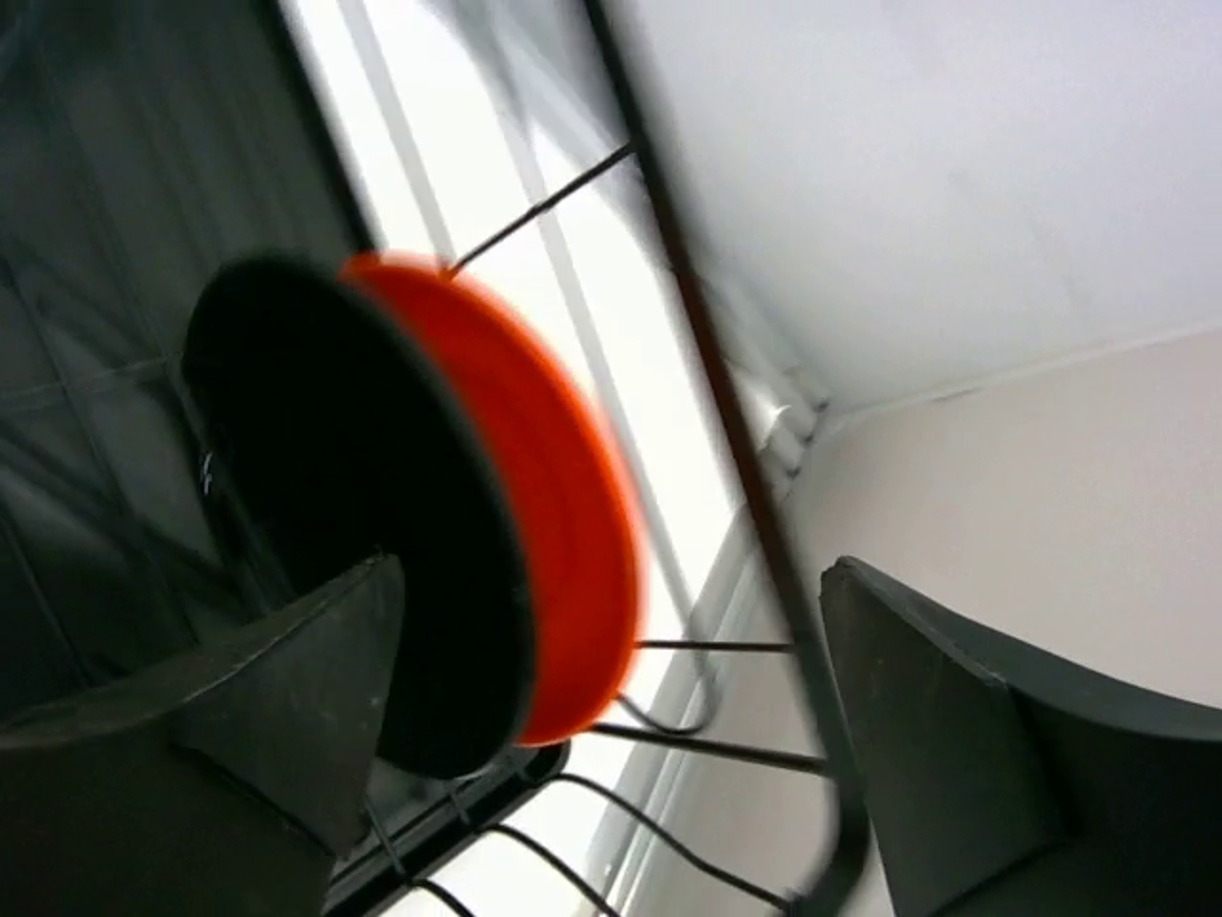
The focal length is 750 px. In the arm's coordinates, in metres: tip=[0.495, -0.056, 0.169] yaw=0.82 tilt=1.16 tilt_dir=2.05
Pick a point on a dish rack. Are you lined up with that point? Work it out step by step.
Dish rack: pixel (218, 142)
Where the gripper would land if it went straight down: (335, 596)
Offset right in the image ≈ -0.056 m
Offset up in the image ≈ 0.161 m
Image right, in the arm's axes = (cos(yaw), sin(yaw)) = (cos(0.82), sin(0.82)) = (0.682, 0.731)
Image up, in the arm's axes = (-sin(yaw), cos(yaw)) = (-0.731, 0.682)
Move = offset right · image right + offset up · image up = -0.056 · (0.682, 0.731) + 0.161 · (-0.731, 0.682) = (-0.156, 0.069) m
Goal = tip + move = (0.495, -0.056) + (-0.156, 0.069) = (0.339, 0.013) m
Length of the move = √((-0.156)² + 0.069²) = 0.171 m
Lined up (within 0.02 m)? 0.171 ≥ 0.02, so no
